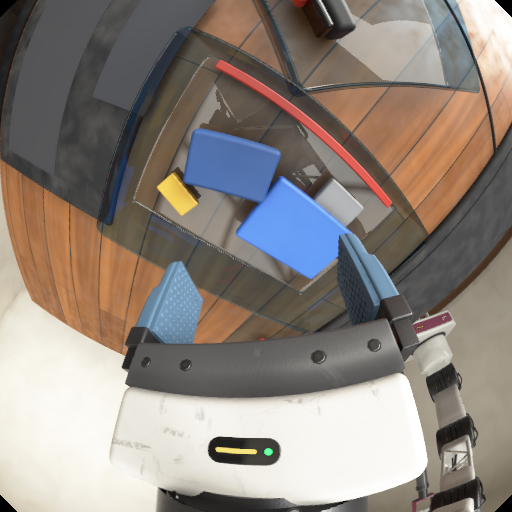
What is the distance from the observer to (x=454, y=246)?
0.27 meters

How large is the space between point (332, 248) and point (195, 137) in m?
0.21

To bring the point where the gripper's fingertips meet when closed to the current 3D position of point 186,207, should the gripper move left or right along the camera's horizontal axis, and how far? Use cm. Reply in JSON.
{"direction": "left", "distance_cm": 8.9}

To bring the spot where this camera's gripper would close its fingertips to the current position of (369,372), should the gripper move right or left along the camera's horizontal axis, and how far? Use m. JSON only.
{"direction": "right", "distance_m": 0.028}

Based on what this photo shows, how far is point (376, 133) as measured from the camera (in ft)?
0.64

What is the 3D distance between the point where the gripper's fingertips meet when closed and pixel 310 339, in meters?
0.07

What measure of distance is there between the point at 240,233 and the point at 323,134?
0.494 feet

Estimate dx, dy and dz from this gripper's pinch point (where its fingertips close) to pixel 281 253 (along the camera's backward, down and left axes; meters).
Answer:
(-0.137, -0.013, -0.028)

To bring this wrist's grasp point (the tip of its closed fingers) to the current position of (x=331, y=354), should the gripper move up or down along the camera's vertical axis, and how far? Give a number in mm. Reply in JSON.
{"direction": "down", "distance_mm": 19}

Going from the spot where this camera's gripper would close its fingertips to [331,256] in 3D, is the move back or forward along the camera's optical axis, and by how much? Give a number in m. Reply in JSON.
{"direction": "forward", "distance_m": 0.139}

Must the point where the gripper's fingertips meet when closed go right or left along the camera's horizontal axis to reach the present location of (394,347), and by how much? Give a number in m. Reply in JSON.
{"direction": "right", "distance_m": 0.038}

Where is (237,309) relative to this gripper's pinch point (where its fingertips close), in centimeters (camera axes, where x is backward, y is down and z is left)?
(-26.4, 9.3, 4.0)

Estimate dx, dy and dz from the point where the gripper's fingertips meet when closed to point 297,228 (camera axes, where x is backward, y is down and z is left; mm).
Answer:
(-114, -42, -45)

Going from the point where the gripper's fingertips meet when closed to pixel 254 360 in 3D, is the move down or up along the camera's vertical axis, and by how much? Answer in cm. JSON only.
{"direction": "down", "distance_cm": 2.2}

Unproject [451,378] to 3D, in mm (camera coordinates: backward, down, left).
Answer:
(-505, 518, -827)

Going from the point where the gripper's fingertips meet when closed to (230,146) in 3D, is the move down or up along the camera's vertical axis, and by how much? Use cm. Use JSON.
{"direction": "up", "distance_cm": 11.3}

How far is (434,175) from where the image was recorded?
0.22 metres

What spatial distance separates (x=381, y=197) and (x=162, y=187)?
0.911 ft

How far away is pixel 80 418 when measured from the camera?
1.00m

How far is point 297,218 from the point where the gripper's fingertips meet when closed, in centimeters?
12.6
